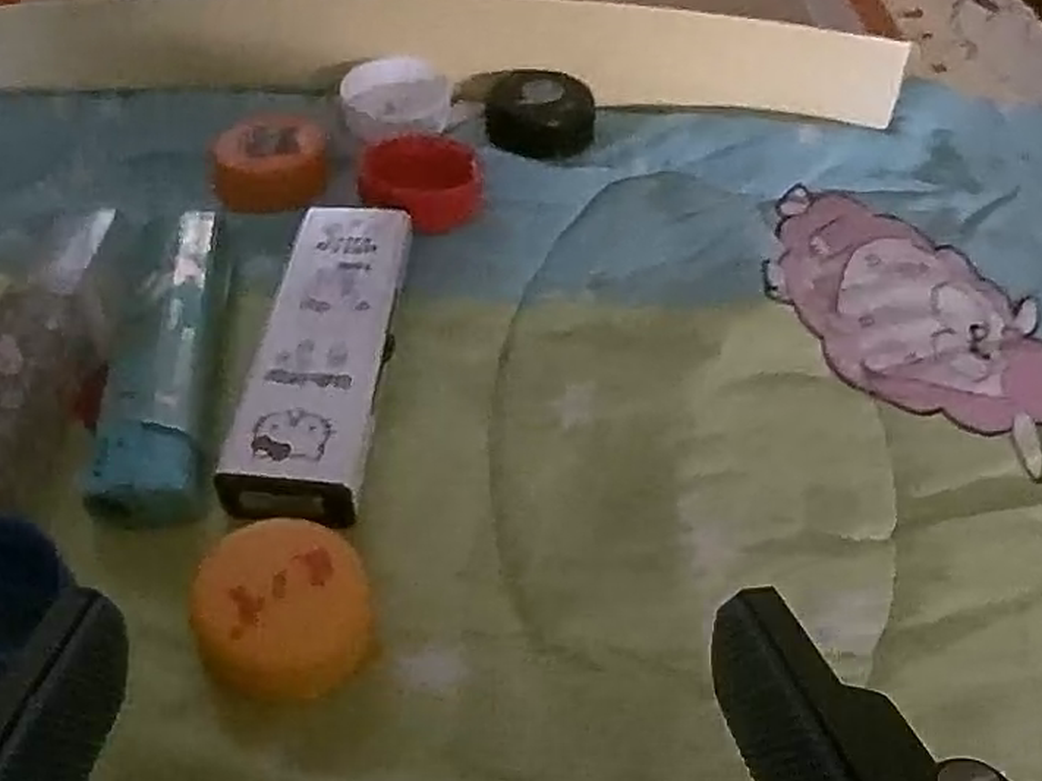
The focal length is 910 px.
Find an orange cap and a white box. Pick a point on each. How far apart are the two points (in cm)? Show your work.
Orange cap: pixel (283, 611), depth ≈ 13.5 cm
White box: pixel (315, 367), depth ≈ 17.2 cm
Offset across the image ≈ 3.8 cm
Depth offset = 17.2 − 13.5 = 3.7 cm
Total distance = √(offset across the image² + depth offset²) = √(3.8² + 3.7²) = 5.3 cm
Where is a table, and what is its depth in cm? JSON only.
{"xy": [737, 528], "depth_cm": 15.6}
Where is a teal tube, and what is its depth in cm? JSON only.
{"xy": [159, 389], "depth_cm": 17.0}
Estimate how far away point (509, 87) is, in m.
0.243
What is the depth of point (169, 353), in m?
0.177
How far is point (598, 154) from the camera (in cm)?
23.6
